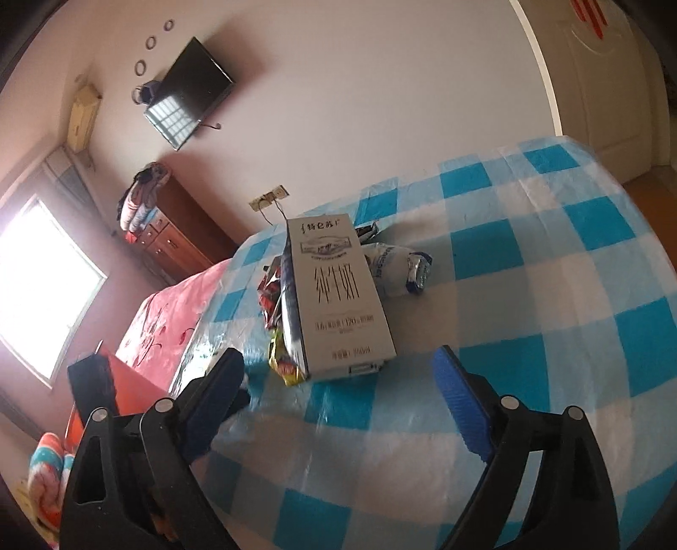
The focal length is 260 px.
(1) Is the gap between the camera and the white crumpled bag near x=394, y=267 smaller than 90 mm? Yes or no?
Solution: no
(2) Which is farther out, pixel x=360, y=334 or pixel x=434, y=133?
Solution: pixel x=434, y=133
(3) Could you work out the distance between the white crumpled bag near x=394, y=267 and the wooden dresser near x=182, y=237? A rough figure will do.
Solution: 2038 mm
